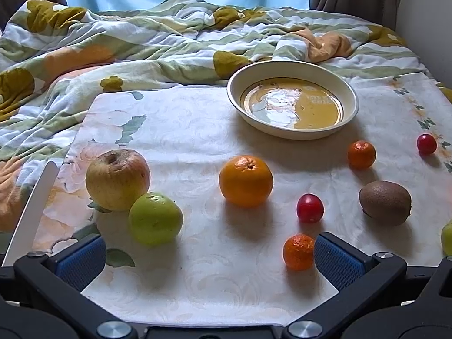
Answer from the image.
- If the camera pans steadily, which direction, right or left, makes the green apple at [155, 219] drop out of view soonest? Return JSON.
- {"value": "right"}
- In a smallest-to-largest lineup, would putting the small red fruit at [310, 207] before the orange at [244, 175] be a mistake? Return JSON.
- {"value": "no"}
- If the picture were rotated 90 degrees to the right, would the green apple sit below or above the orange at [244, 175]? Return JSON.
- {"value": "above"}
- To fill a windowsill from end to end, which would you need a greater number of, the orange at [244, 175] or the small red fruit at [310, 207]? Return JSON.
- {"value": "the small red fruit"}
